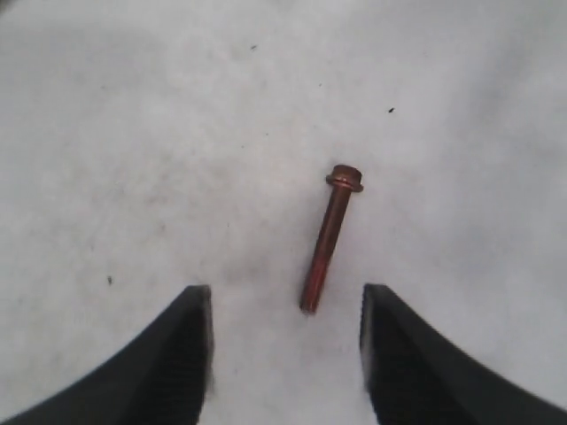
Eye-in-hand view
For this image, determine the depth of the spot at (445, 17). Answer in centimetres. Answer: 25.8 centimetres
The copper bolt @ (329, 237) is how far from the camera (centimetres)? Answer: 21.6 centimetres
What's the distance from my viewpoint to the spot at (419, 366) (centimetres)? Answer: 7.8 centimetres
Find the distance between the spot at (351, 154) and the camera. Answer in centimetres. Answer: 23.3 centimetres
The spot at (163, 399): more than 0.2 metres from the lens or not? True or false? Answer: false
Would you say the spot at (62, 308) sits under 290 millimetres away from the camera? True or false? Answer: true
